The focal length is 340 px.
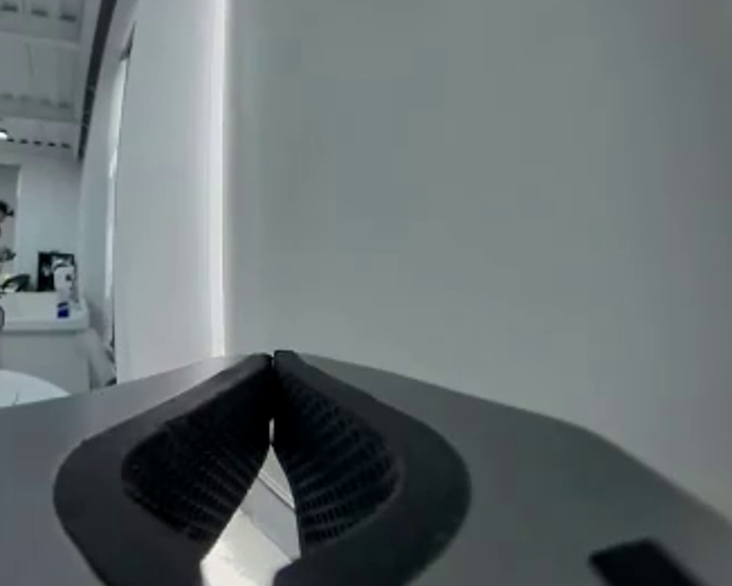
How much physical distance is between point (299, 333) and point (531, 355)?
29.7 centimetres

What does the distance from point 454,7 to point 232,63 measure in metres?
0.510

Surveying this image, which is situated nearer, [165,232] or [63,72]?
[165,232]

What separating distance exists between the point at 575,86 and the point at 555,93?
16 millimetres

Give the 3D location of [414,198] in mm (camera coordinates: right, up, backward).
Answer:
(49, 90, -332)

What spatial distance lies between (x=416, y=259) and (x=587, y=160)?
17.1 cm

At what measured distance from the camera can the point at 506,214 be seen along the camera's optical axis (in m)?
0.276

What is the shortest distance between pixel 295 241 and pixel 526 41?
36.0 cm

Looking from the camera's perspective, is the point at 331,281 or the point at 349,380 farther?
the point at 331,281

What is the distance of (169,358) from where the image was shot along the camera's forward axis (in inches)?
23.84

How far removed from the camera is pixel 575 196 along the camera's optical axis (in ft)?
0.783

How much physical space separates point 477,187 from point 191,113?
1.933 ft

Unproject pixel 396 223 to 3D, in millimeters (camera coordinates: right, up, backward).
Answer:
(32, 69, -351)

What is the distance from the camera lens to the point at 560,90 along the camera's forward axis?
0.739 ft

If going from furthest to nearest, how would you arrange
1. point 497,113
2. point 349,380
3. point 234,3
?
point 234,3 → point 497,113 → point 349,380

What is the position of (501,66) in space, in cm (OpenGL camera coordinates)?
(12.6, 17.9, -24.7)

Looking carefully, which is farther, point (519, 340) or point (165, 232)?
point (165, 232)

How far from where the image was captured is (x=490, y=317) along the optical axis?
0.301 m

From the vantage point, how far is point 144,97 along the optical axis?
0.533 metres

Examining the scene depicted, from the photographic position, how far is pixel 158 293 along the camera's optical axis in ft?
1.893

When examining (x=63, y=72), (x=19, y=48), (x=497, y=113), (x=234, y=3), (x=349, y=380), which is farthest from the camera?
(x=63, y=72)

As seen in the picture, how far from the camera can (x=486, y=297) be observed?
302 mm

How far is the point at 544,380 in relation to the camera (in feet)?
0.908
